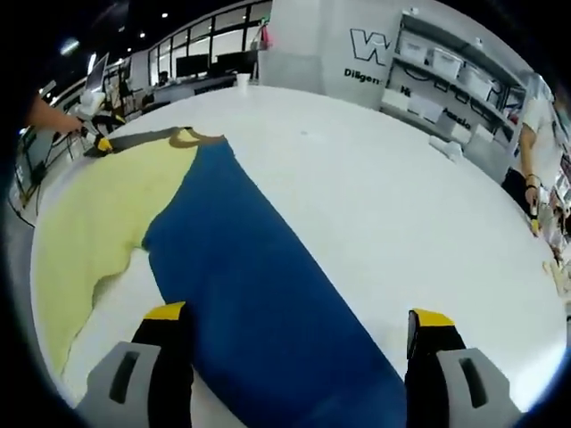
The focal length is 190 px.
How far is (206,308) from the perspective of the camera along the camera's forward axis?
111 millimetres

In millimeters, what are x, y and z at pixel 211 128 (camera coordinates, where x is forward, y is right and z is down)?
(329, -173, -196)

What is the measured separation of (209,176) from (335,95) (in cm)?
251.0

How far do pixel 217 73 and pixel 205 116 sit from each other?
2.436 meters

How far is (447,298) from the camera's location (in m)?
0.133

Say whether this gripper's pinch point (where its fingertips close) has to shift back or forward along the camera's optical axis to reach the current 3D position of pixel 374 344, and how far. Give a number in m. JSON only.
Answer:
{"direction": "back", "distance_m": 0.021}

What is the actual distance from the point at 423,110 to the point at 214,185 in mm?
2160

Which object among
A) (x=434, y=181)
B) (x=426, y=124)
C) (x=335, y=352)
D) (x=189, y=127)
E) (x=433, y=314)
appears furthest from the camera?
(x=426, y=124)

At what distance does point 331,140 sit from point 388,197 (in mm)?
170

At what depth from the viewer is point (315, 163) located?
0.259m

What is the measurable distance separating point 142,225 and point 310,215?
17.5cm

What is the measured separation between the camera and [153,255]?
129mm

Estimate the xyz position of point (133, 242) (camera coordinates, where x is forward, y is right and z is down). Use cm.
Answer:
(12.9, -15.2, 1.8)

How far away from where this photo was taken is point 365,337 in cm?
11.0

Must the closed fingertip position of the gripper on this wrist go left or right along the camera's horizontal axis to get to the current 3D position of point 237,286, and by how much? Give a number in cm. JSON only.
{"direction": "left", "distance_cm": 5.3}

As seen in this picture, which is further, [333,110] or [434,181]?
[333,110]

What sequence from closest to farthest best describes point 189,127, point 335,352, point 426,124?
point 335,352
point 189,127
point 426,124

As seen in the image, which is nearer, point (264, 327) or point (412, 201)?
point (264, 327)

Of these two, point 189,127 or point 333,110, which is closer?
point 189,127

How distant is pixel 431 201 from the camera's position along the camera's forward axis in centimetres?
24.0

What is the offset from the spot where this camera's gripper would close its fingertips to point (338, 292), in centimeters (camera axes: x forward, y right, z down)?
(0.8, 2.2, -0.2)

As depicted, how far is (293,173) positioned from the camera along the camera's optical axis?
0.772 feet

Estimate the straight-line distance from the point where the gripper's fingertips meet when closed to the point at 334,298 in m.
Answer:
0.017

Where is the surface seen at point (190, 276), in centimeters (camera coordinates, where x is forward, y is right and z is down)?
(12.4, -8.0, 4.1)

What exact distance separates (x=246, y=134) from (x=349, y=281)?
301 mm

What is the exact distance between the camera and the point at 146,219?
151 mm

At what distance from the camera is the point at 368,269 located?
0.498 ft
